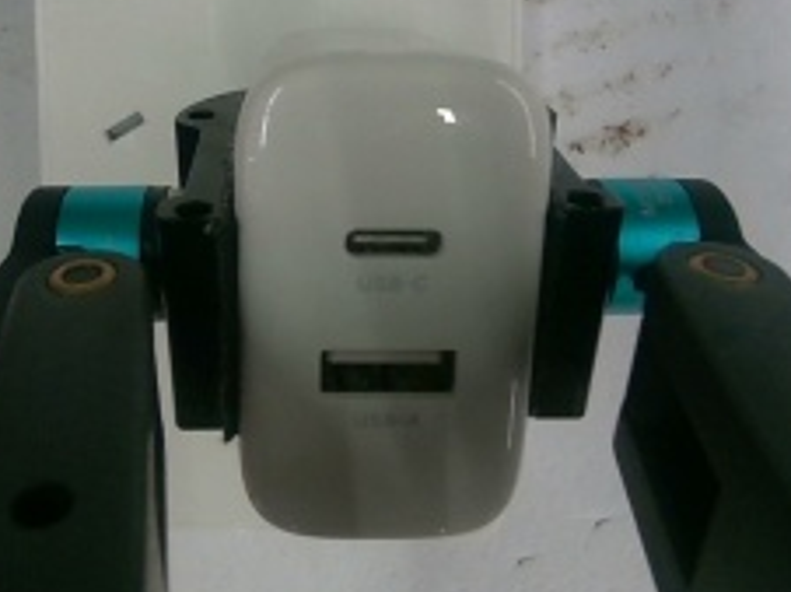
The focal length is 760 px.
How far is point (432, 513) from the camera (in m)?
0.089
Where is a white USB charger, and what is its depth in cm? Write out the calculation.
Location: (390, 303)
Endpoints: (393, 54), (393, 537)
Span in the image = 537 - 54 = 483 px
True span: about 5.6 cm
Distance from the camera = focal length * true span / span in the image = 760 * 5.6 / 483 = 8.8 cm
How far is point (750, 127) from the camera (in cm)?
15.7
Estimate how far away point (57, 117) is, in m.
0.139
